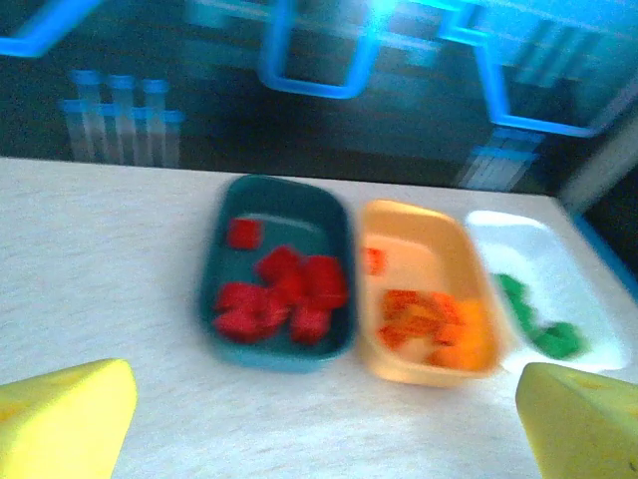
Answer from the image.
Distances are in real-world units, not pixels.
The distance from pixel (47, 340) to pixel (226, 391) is 17.7 cm.
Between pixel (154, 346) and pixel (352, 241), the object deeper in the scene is pixel (352, 241).
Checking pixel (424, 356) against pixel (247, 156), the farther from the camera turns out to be pixel (247, 156).
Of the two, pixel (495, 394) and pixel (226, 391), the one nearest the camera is pixel (226, 391).
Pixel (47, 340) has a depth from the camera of 36.7 cm.
